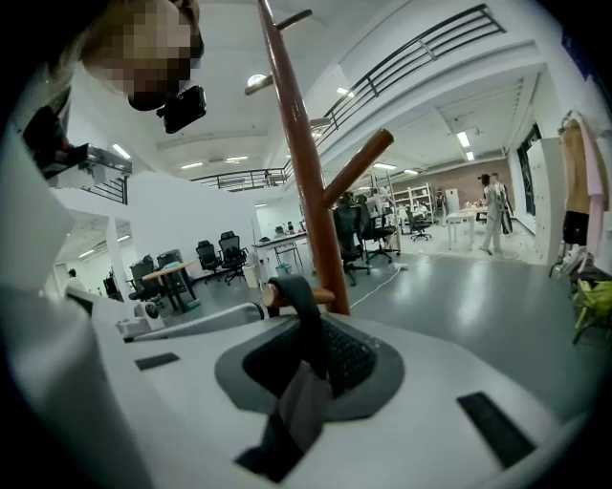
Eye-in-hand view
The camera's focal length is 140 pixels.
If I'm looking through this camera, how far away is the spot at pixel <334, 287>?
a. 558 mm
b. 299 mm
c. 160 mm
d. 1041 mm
c.
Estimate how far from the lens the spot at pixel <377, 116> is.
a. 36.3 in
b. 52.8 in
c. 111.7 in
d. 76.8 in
d.
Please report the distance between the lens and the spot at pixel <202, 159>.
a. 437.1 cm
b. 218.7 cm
a.
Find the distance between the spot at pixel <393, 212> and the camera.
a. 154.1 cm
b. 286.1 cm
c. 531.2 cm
b.
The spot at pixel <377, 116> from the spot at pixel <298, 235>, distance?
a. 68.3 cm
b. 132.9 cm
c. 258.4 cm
c.
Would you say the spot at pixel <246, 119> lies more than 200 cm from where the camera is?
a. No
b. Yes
b.
